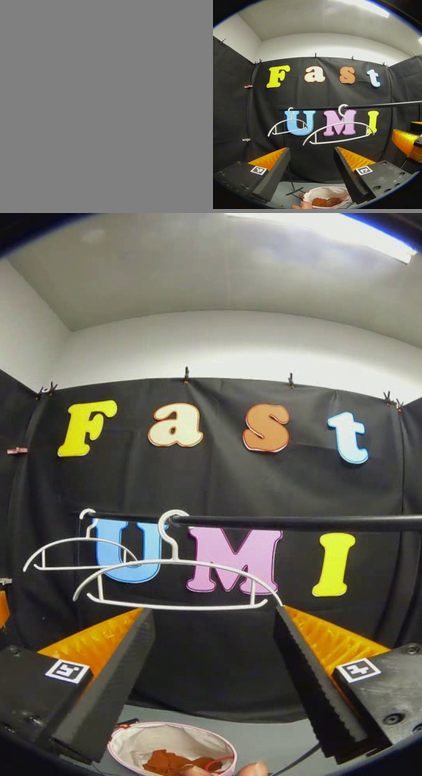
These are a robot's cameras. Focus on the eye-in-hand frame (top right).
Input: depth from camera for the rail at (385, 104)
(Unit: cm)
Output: approximately 43.4 centimetres
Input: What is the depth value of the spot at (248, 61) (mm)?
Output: approximately 889 millimetres
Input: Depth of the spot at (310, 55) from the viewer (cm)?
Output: approximately 124.1 centimetres
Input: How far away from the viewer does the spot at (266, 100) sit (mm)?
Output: approximately 963 millimetres
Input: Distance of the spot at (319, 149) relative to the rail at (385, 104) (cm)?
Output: approximately 79.2 centimetres
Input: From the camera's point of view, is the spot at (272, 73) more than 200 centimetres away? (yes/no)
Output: no
